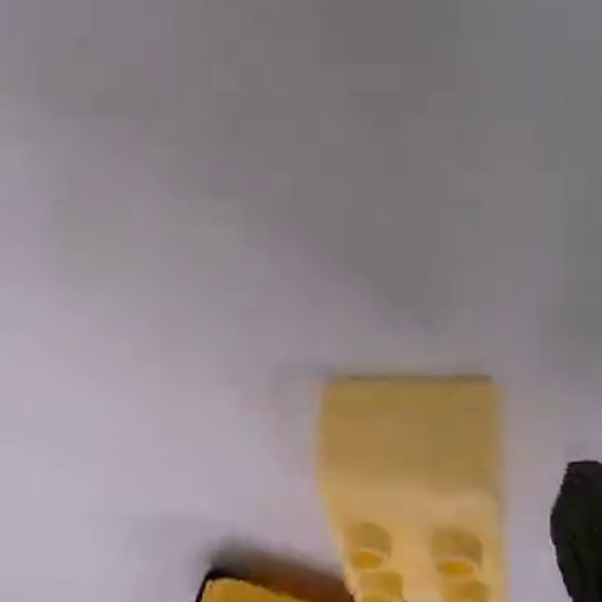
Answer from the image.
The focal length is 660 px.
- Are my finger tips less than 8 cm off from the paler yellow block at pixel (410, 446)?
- Yes.
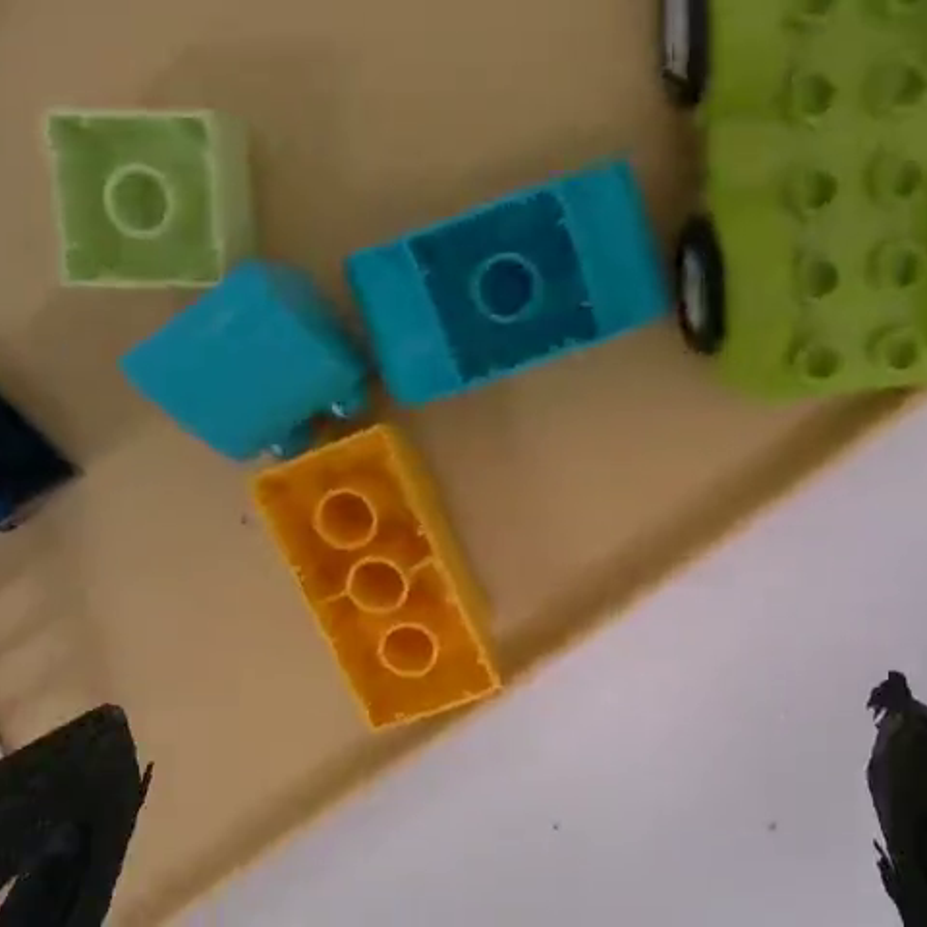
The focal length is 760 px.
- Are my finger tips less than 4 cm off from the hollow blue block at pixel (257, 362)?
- No.
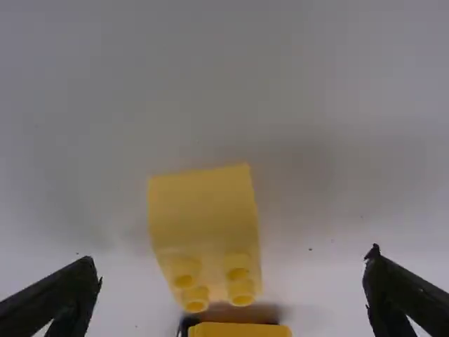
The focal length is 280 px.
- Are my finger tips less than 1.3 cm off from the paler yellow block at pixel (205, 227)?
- No.
